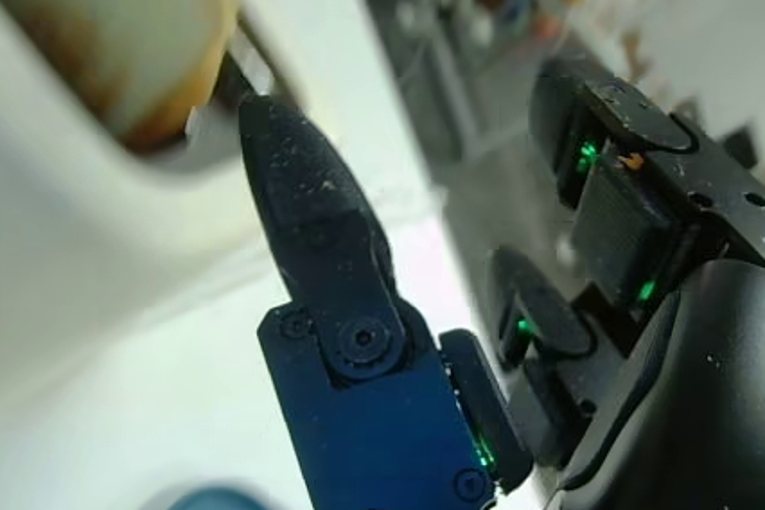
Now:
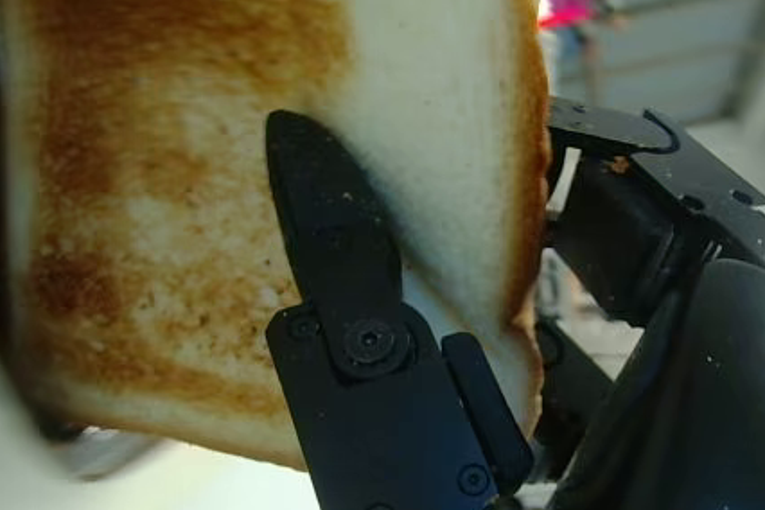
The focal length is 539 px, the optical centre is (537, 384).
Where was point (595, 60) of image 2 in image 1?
out of view
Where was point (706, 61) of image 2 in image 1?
out of view
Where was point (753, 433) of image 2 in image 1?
on the gripper
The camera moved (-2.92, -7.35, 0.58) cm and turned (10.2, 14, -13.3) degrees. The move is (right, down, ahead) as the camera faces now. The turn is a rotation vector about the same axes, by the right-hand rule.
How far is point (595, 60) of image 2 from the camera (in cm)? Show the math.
Match in image 1: out of view, so can't triangulate
Estimated depth ≈ 377.3 cm
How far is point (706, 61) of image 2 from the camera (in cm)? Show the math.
Match in image 1: out of view, so can't triangulate
Estimated depth ≈ 393.7 cm
